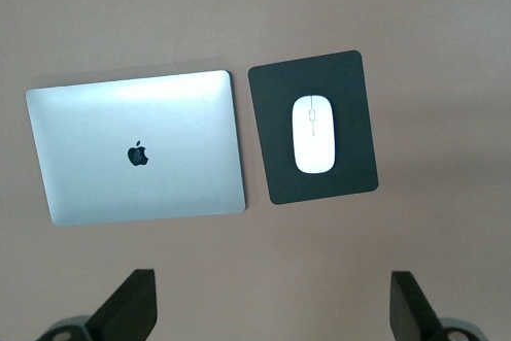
> How far should the fingers shift up or down, in the wrist frame, to be in line with the mouse in m?
up 0.026 m
> Is the mouse on the left or right of the gripper as seen in the photo?
right
> In the direction the gripper is pointing, how far off is the mouse in m?
0.410 m
